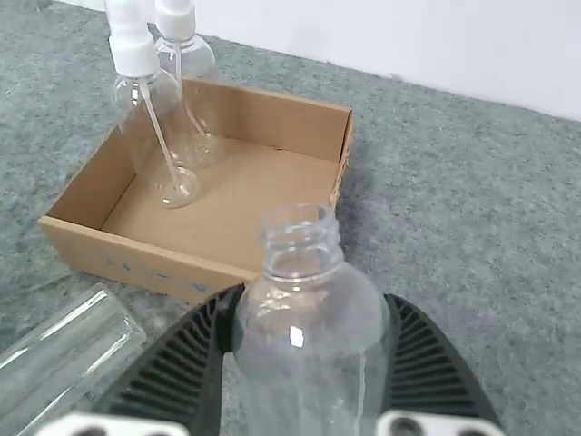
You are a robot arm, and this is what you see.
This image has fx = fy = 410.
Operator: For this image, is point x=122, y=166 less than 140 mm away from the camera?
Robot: no
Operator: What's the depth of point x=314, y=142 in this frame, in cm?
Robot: 33 cm, roughly.
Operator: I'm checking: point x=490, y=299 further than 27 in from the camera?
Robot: no
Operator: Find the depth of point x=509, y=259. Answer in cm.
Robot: 30 cm or so.
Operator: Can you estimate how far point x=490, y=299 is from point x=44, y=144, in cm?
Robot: Roughly 36 cm in a straight line.
